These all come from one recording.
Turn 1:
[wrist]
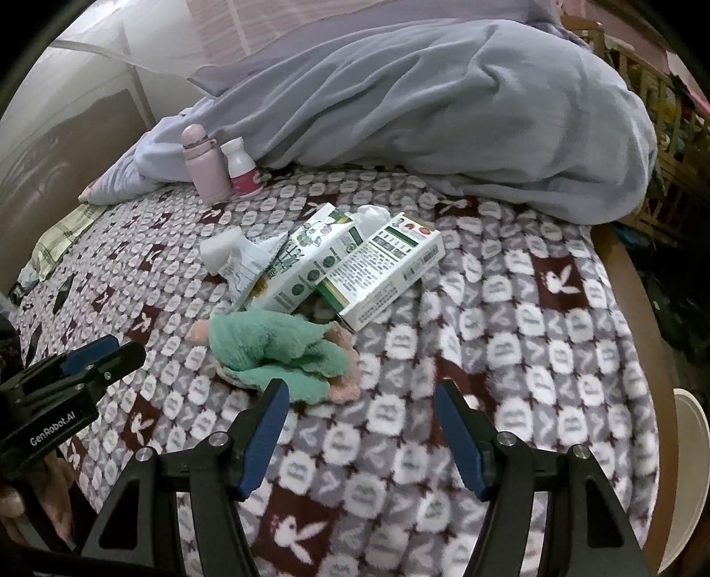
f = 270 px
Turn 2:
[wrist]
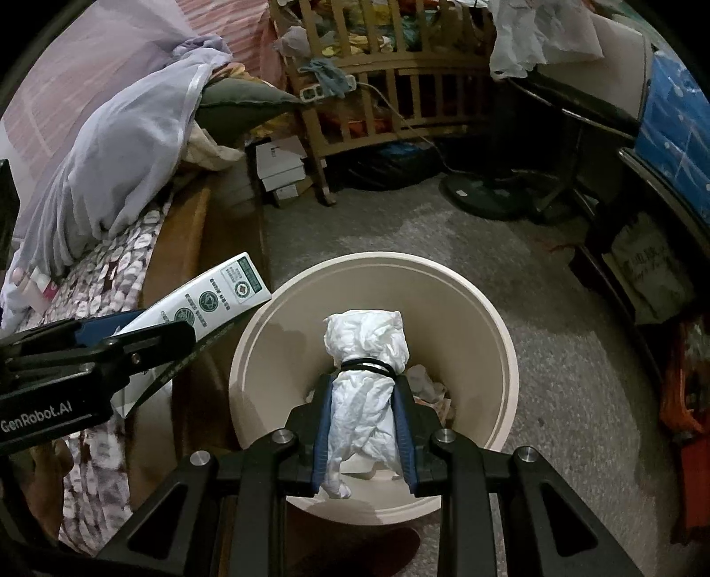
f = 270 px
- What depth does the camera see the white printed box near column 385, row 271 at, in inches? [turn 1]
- 7.9in
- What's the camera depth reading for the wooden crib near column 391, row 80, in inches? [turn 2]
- 24.6in
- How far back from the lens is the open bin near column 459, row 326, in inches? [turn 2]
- 11.3in
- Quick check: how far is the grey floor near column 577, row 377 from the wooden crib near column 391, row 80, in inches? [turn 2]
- 39.4in
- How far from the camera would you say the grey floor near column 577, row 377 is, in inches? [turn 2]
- 19.5in
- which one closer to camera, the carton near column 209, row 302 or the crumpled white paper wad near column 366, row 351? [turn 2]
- the crumpled white paper wad
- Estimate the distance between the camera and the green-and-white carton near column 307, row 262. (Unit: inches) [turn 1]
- 8.4in
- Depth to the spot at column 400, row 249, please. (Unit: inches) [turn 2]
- 31.4in
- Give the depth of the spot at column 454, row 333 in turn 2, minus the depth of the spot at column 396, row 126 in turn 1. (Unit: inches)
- 2.4in
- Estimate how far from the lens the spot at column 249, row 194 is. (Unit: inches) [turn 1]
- 15.9in
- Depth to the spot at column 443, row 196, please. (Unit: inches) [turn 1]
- 11.5in
